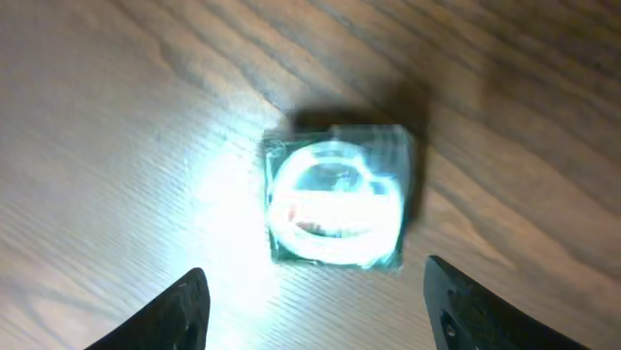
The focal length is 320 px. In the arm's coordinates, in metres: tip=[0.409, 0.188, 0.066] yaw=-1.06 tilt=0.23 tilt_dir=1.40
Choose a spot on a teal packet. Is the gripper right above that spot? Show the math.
Teal packet: pixel (340, 171)
Where the gripper would land: (327, 221)
Gap right in the picture ~ 0.004 m
Gap up in the picture ~ 0.023 m
Picture right, in the arm's axes = (cos(yaw), sin(yaw)) = (cos(-1.06), sin(-1.06)) = (0.489, -0.872)
Picture up, in the arm's axes = (-sin(yaw), cos(yaw)) = (0.872, 0.489)
Move = gap right * picture right + gap up * picture up = 0.004 * (0.489, -0.872) + 0.023 * (0.872, 0.489) = (0.022, 0.008) m
New position = tip + move = (0.409, 0.188) + (0.022, 0.008) = (0.431, 0.196) m
Length of the move = sqrt(0.022**2 + 0.008**2) = 0.023 m
Lined up (within 0.02 m)? 0.023 >= 0.02, so no
